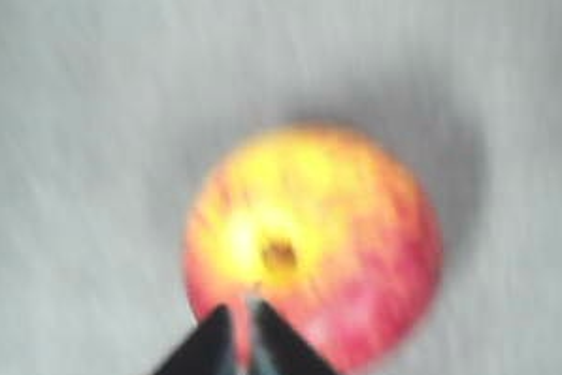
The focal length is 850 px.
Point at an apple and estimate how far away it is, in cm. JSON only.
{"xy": [314, 223], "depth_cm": 23.5}
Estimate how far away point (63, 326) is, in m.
0.32
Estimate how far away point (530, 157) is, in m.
0.28
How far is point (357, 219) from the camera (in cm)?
23.6
